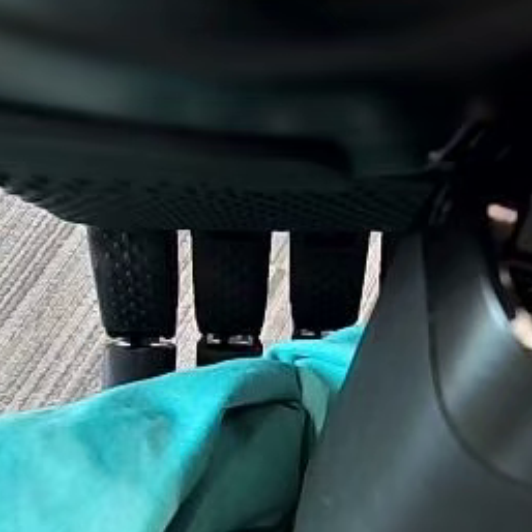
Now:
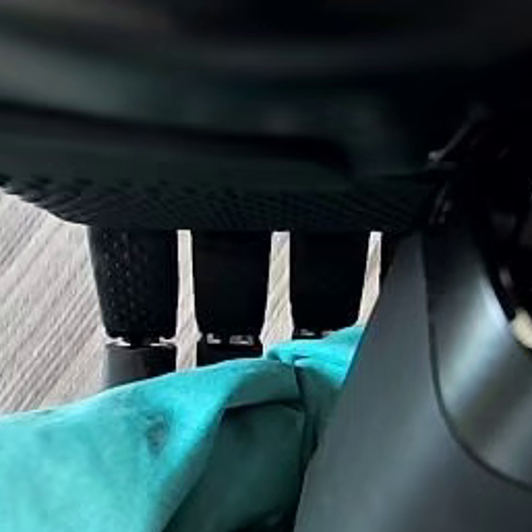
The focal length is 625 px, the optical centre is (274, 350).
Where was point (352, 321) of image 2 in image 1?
on the gripper
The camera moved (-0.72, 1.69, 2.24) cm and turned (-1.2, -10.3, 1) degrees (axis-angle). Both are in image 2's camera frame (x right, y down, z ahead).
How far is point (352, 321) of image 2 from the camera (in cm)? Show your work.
In image 1: it moves with the camera, so can't triangulate
Depth ≈ 14.3 cm
